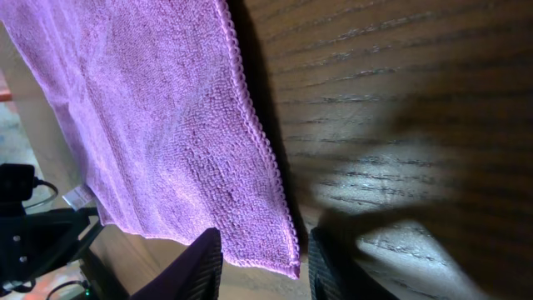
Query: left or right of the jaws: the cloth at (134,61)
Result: Left
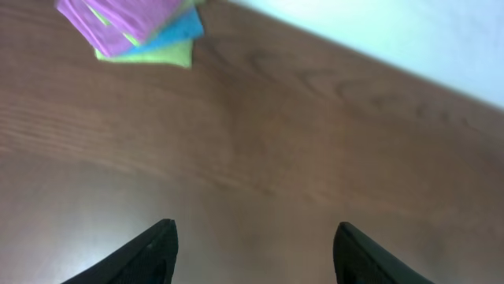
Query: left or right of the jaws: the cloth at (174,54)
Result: Left
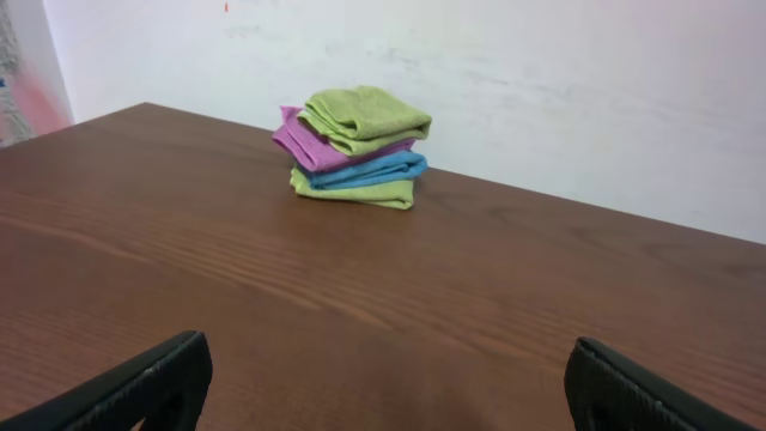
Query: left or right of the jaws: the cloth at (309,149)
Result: Left
